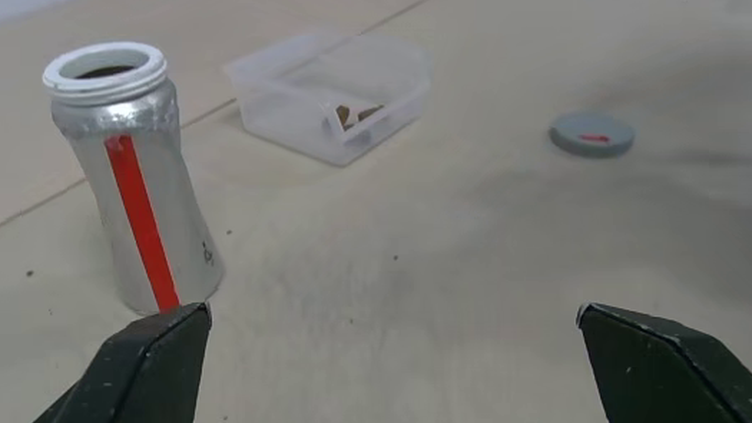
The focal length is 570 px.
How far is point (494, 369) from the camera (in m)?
0.238
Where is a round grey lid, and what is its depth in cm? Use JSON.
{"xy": [586, 134], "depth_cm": 36.4}
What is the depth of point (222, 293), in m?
0.278
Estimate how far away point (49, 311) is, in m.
0.272
